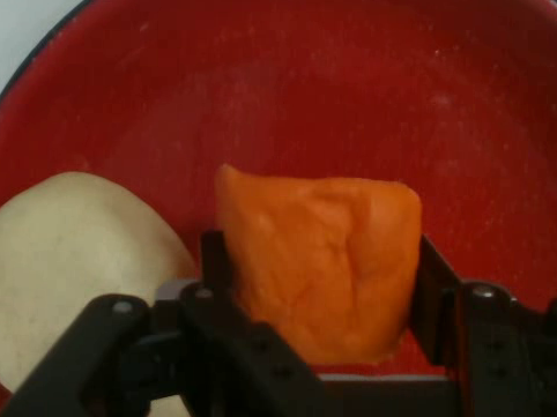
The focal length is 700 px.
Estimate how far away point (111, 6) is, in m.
0.24
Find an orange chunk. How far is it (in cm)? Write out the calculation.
Location: (322, 251)
Edges: (232, 262), (415, 279)
Apparent size = sqrt((415 - 232)^2 + (279 - 262)^2) = 184 px
Actual size ≈ 4.1 cm
Distance = focal length * actual size / apparent size = 700 * 4.1 / 184 = 15.6 cm
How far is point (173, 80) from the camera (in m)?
0.27
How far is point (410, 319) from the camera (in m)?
0.16
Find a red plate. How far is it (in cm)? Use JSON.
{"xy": [346, 50], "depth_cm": 25.8}
